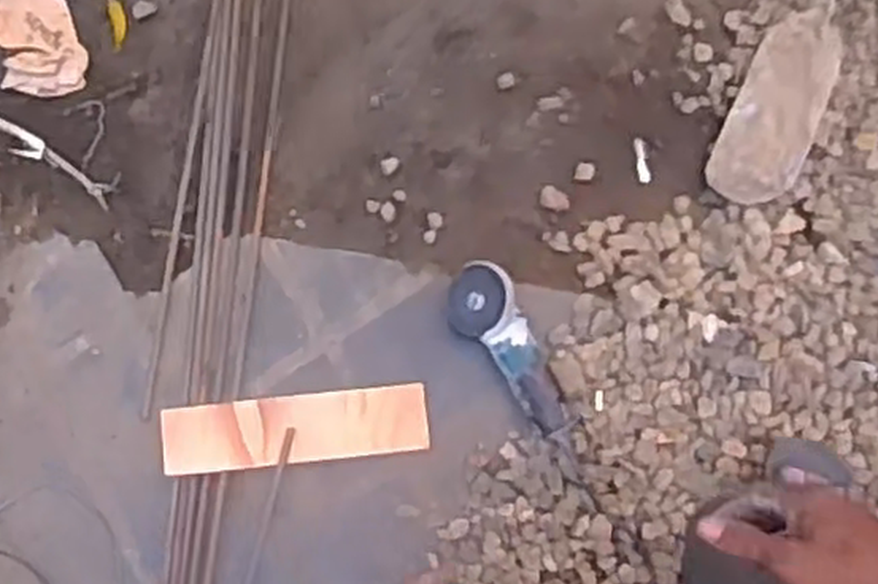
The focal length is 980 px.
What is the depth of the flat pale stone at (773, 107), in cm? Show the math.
Edges: (823, 13), (736, 204)
Actual size ≈ 31.0 cm
Size in the image = √((823 - 736)² + (204 - 13)²) = 210 px
Depth = focal length · actual size / size in the image = 980 · 31.0 / 210 = 144.7 cm
